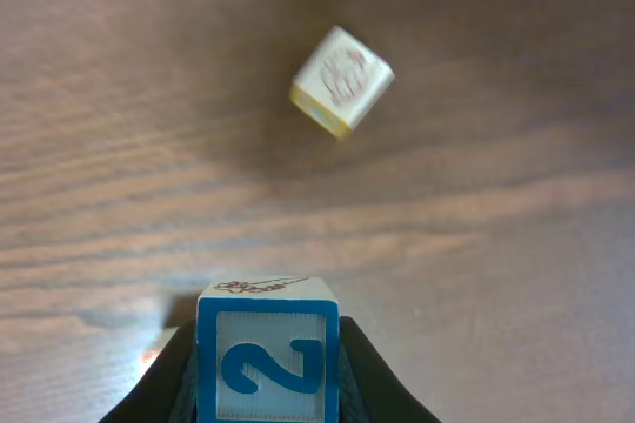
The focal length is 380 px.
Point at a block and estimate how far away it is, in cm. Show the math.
Pixel: (341, 81)
Opposite edges: (308, 58), (369, 106)
Size in pixels = √((369 − 308)² + (106 − 58)²) = 78 px
True size ≈ 3.3 cm
Depth = focal length × true size ÷ size in pixels = 380 × 3.3 ÷ 78 = 16.1 cm
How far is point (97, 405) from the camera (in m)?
0.194
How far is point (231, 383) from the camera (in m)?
0.078
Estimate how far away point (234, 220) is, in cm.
19.1
